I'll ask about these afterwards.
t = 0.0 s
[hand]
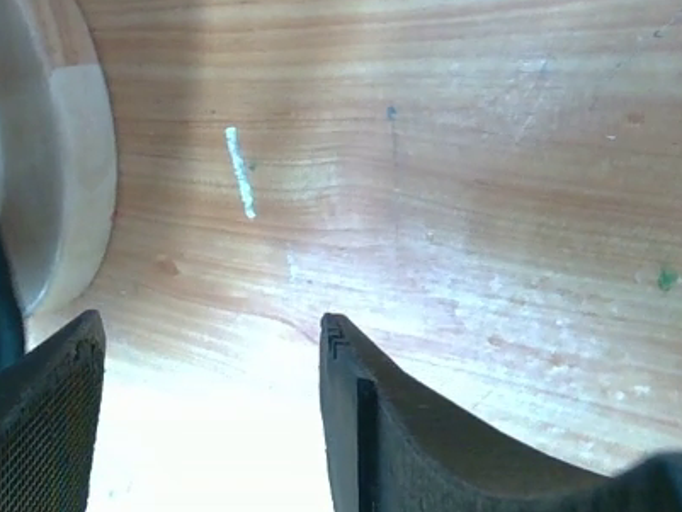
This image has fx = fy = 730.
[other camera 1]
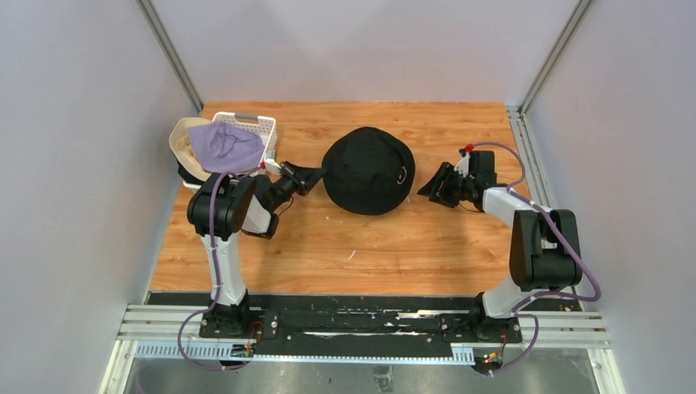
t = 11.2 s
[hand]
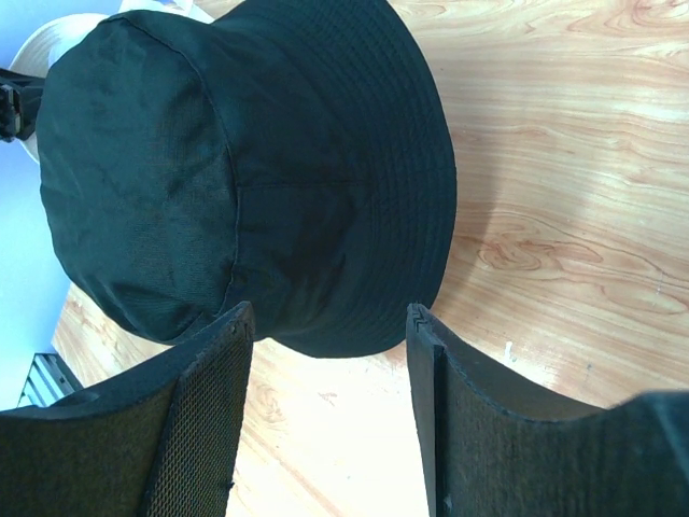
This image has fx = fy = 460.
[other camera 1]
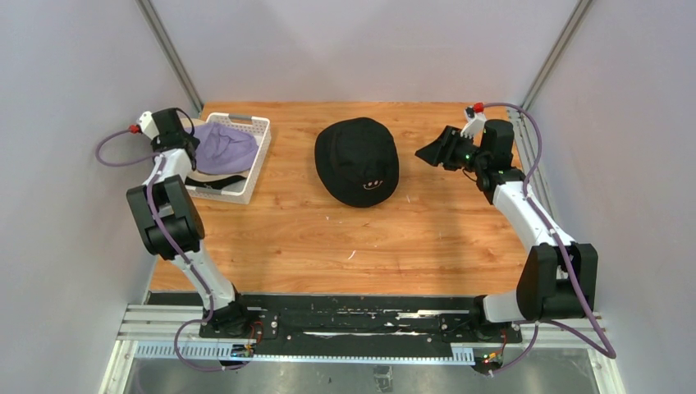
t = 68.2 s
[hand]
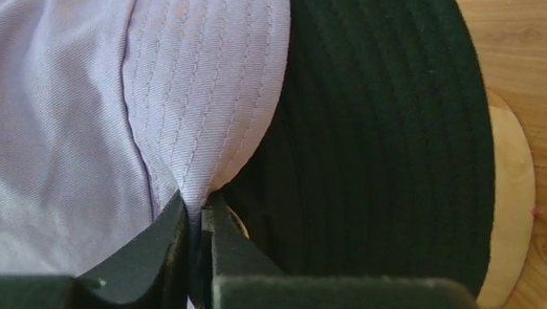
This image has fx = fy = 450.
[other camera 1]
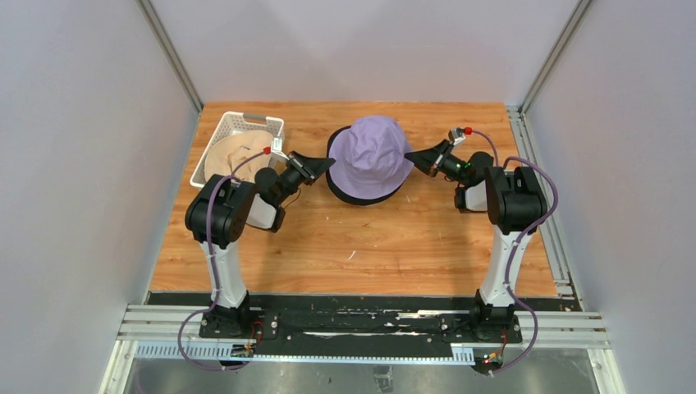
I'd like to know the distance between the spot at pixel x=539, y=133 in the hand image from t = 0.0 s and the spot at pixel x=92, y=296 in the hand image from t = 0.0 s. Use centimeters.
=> Roughly 17.2 centimeters
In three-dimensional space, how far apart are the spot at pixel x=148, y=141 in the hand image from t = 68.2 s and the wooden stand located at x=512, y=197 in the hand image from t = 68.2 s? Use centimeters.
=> Roughly 16.0 centimeters
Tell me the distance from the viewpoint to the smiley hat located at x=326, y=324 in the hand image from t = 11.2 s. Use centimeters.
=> Roughly 27.7 centimeters
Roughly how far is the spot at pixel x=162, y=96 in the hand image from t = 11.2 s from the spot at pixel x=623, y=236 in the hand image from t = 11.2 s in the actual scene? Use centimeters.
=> Roughly 26.9 centimeters
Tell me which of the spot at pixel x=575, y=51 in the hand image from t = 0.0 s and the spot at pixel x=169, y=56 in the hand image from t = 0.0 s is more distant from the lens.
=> The spot at pixel x=169, y=56 in the hand image from t = 0.0 s
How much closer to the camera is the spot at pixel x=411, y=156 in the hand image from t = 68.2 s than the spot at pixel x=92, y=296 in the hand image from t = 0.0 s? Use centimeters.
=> 11.7 centimeters
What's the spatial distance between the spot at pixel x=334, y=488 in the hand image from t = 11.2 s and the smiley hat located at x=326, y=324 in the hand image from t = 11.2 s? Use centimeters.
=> Roughly 17.9 centimeters
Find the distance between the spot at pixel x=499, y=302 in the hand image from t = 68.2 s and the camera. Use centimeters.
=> Roughly 20.8 centimeters
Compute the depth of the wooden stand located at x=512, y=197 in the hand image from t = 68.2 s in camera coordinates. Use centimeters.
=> Roughly 20.8 centimeters
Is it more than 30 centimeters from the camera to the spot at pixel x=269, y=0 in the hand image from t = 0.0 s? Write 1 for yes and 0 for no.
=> 0
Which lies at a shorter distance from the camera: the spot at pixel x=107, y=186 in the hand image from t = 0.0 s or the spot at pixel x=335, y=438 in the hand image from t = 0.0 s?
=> The spot at pixel x=335, y=438 in the hand image from t = 0.0 s
